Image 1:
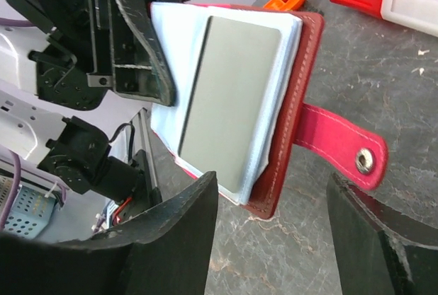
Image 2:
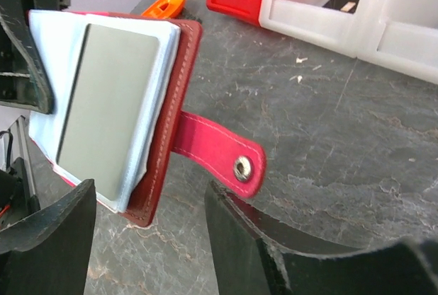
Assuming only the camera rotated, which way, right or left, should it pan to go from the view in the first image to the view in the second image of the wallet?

right

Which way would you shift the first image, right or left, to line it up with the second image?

left

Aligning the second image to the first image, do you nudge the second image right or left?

right

